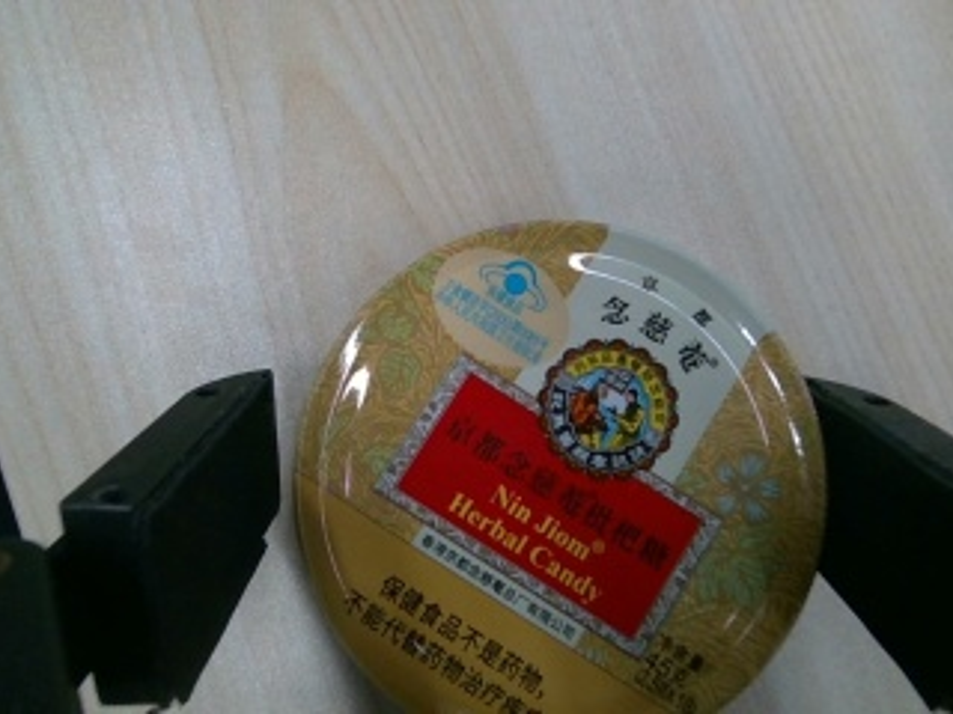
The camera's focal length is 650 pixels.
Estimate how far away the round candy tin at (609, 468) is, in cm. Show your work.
True size: about 6.4 cm
Opposite edges: (299, 468), (820, 468)
Size in pixels = 820 - 299 = 521 px
Distance from the camera = focal length * true size / size in pixels = 650 * 6.4 / 521 = 8.0 cm
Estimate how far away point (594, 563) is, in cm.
7.8
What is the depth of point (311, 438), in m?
0.08
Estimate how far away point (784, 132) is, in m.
0.11
